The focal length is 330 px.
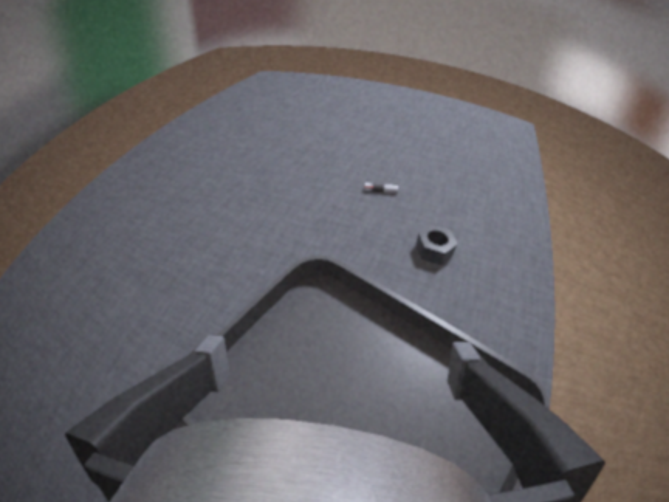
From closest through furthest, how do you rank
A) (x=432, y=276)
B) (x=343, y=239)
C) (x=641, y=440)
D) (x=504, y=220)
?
(x=432, y=276)
(x=343, y=239)
(x=504, y=220)
(x=641, y=440)

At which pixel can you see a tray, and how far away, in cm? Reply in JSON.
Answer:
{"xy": [358, 367], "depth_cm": 25.9}

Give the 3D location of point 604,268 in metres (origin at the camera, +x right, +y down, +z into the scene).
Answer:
(1.456, 0.051, 1.334)

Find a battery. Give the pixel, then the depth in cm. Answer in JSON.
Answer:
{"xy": [381, 188], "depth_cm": 42.0}

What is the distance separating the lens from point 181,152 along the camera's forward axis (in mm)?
530

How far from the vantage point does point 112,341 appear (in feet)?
0.908

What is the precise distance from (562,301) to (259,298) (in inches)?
56.51

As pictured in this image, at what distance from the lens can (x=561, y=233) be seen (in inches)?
59.48

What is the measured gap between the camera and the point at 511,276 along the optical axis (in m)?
0.329

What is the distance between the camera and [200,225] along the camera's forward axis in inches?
15.36

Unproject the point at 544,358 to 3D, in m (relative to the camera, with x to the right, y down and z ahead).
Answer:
(0.204, 0.100, 0.258)

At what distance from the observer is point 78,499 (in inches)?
6.42

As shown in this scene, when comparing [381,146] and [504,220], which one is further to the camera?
[381,146]

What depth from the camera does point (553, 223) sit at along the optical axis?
156.2 cm

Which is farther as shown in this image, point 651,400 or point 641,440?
point 651,400

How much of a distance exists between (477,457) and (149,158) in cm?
65.5

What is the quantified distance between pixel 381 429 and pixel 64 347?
0.349m

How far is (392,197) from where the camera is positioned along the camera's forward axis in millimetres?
420

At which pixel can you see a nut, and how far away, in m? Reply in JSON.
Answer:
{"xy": [437, 237], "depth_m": 0.356}

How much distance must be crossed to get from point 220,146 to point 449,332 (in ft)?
1.570
